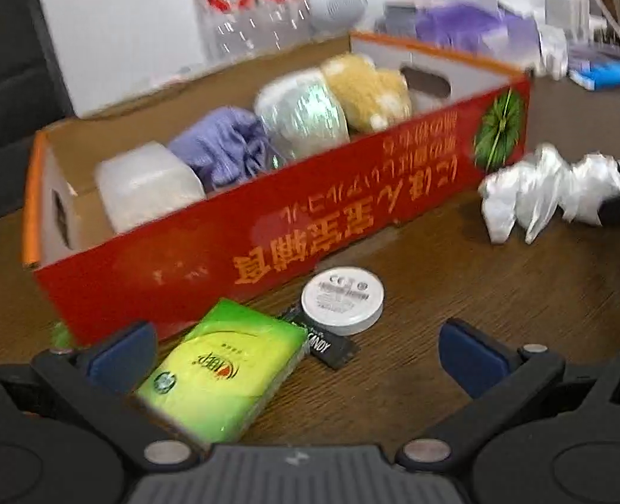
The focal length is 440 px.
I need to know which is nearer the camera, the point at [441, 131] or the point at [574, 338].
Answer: The point at [574, 338]
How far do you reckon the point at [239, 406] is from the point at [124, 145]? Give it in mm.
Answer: 291 millimetres
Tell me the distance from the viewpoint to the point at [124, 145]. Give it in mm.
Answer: 367 millimetres
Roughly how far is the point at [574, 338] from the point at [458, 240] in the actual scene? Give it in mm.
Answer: 94 millimetres
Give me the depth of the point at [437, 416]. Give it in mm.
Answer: 168 millimetres
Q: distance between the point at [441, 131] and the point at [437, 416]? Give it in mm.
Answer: 158 millimetres
